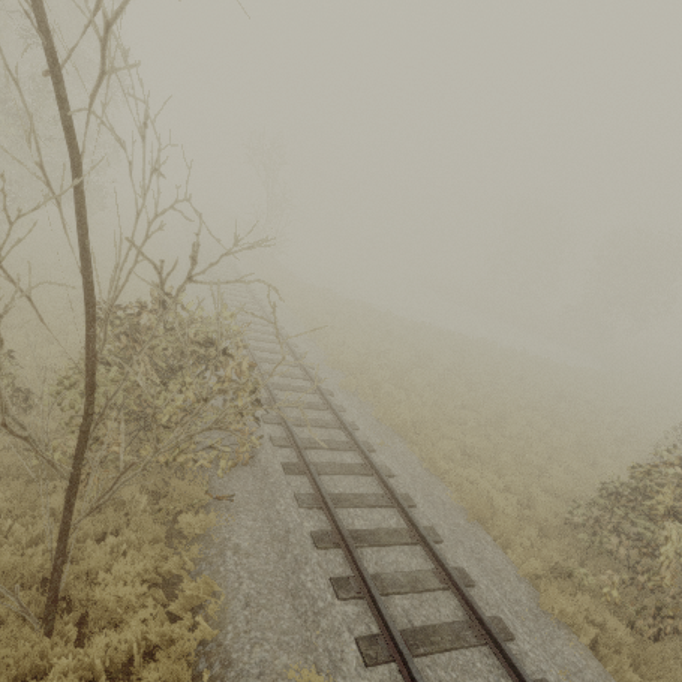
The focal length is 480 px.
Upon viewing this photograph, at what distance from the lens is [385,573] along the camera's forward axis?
23.9ft

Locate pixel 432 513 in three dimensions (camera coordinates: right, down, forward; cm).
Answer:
(187, 351, 942)

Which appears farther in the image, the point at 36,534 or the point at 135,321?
the point at 135,321

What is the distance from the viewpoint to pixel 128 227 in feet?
105

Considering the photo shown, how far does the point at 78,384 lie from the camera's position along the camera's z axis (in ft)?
24.1

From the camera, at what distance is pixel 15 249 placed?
2050 cm

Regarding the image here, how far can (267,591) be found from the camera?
6640 mm

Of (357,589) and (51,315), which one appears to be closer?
(357,589)

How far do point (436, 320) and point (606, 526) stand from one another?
27132 mm

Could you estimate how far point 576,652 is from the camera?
6943 mm

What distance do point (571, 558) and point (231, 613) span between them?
756 centimetres

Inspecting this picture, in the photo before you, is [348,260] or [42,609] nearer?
[42,609]

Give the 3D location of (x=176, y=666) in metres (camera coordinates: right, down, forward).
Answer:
(-1.83, 3.64, 5.23)

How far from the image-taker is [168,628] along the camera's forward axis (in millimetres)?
5838

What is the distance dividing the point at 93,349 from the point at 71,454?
16.0ft

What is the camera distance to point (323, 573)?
702 cm

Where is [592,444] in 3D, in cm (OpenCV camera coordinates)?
(922, 379, 1677)

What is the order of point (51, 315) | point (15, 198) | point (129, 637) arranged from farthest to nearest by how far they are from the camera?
point (15, 198) > point (51, 315) > point (129, 637)

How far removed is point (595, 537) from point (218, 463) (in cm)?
805

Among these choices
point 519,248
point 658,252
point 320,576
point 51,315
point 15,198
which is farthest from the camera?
point 519,248

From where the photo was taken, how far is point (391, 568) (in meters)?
7.49
